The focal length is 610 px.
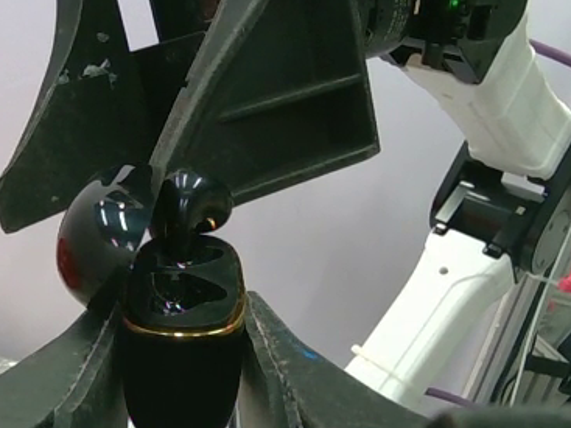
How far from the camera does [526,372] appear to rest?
1.07m

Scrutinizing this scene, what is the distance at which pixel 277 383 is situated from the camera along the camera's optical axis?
0.09 meters

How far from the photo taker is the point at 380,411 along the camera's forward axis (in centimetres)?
7.7

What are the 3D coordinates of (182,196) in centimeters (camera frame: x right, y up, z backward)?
(-2.2, 0.4, -13.2)

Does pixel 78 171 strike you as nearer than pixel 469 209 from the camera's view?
Yes

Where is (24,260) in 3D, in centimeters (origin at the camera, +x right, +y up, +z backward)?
(-31.7, -5.7, -70.4)

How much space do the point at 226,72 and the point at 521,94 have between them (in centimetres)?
31.5

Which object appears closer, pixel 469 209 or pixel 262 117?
pixel 262 117

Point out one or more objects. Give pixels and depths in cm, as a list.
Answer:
- case (181, 344): 10.8 cm

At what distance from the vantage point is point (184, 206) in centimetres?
13.2

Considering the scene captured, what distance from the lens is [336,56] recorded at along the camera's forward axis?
185 mm

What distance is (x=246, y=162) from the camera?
170 mm

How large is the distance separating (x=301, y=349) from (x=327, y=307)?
0.67 m

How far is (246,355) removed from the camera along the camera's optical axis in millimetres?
110

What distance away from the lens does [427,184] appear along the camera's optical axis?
731mm

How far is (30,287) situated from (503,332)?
572mm

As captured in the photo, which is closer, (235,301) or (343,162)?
(235,301)

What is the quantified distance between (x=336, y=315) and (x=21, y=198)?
60.6 cm
